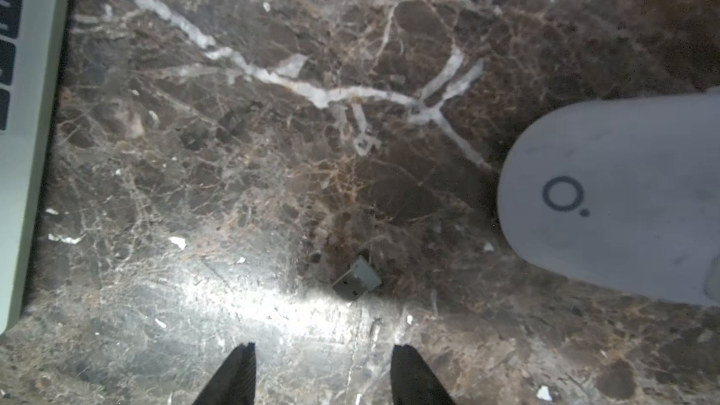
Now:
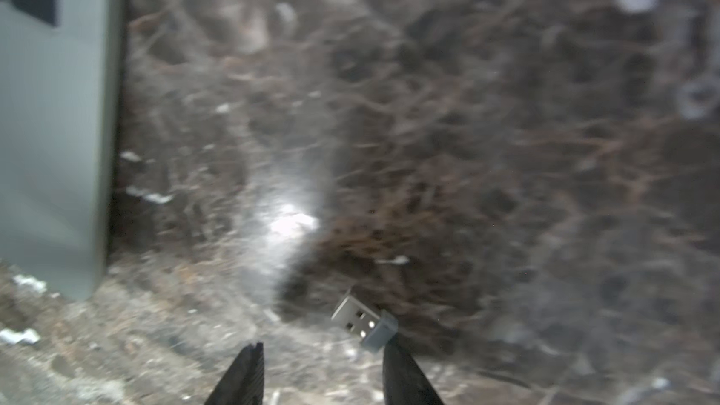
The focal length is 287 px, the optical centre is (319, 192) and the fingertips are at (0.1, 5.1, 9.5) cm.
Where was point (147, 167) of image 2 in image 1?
[64, 217]
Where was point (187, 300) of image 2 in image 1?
[92, 324]
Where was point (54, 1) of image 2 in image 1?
[5, 116]
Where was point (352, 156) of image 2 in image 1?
[201, 194]
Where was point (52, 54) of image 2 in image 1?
out of view
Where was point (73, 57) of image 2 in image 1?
[13, 148]
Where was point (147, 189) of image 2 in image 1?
[62, 235]
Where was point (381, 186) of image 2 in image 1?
[221, 211]
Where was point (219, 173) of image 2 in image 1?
[116, 216]
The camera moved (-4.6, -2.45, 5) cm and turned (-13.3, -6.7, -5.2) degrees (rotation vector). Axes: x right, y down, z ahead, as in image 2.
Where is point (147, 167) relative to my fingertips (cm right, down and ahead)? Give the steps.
In image 1: (64, 217)
Lens distortion: small, but non-square pixels can throw off triangulation
Depth by eye ≈ 9.9 cm
Right of the camera = (x − centre x) × depth ÷ focal length = (147 − 319) × 9.9 ÷ 287 = -5.9 cm
Down from the camera = (y − centre y) × depth ÷ focal length = (167 − 192) × 9.9 ÷ 287 = -0.9 cm
From the fingertips = (right, down, depth) − fingertips = (-5.9, -0.9, 9.9) − (0.1, 5.1, 9.5) = (-6.0, -6.0, 0.4) cm
Would closing now pinch that exact spot? no
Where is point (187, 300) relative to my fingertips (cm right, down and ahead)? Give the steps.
In image 1: (92, 324)
Lens distortion: small
With the camera's turn undone = (92, 324) rotated by (13.3, 6.7, 5.2) degrees = (148, 227)
Parallax in y = 227 − 300 = -73 px
Pixels from centre = 227 − 192 = 35 px
Depth = (focal length × move down − pixels from centre × move ahead) ÷ parallax = (287 × (-2.45) − 35 × 5) ÷ (-73) = (-703.15 − 175) ÷ (-73) = -878.15 ÷ (-73) = 12.0 cm
Right of the camera ≈ -5.5 cm
Down from the camera ≈ 4.2 cm
From the fingertips = (right, down, depth) − fingertips = (-5.5, 4.2, 12.0) − (0.1, 5.1, 9.5) = (-5.6, -0.9, 2.5) cm
Would closing now pinch that exact spot? no
